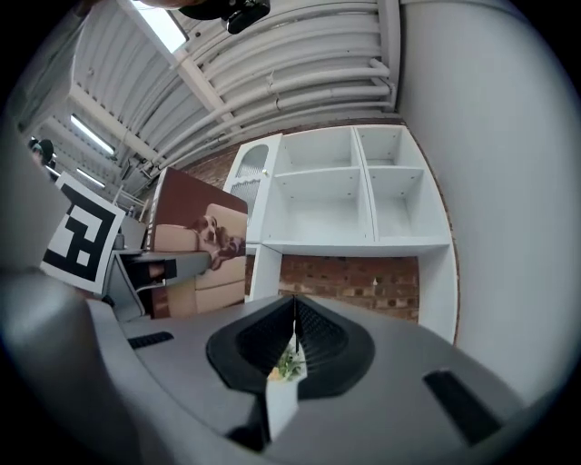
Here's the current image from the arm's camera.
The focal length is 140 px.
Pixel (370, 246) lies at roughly 16.0 inches from the camera.
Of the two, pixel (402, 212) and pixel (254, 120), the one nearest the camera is pixel (402, 212).
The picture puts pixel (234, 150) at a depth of 56.8 inches.
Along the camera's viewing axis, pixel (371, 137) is 24.6 inches out.
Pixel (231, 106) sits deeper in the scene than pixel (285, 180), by 14.9 inches.
